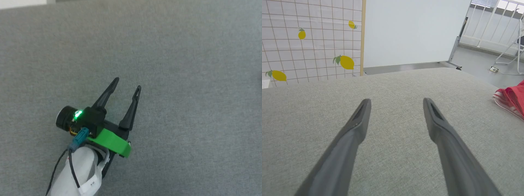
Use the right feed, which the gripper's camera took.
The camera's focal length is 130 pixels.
Input: Give me the range from the camera to the lemon-patterned screen at (x=286, y=41).
[A] 57.1 centimeters [B] 268.5 centimeters [C] 123.8 centimeters [D] 26.3 centimeters
Output: [A] 57.1 centimeters
Input: distance camera the white board at (x=409, y=29)
[A] 105.7 centimeters [B] 370.7 centimeters [C] 198.0 centimeters [D] 56.5 centimeters
Output: [A] 105.7 centimeters
Input: Given the spot at (x=438, y=76) and the spot at (x=452, y=44), return the one farther from the camera.
[A] the spot at (x=452, y=44) [B] the spot at (x=438, y=76)
Output: [A] the spot at (x=452, y=44)
Input: Kindly provide the distance between the spot at (x=431, y=40) and the spot at (x=452, y=44).
[A] 17.1 centimeters [B] 35.5 centimeters [C] 24.7 centimeters [D] 11.9 centimeters
Output: [B] 35.5 centimeters
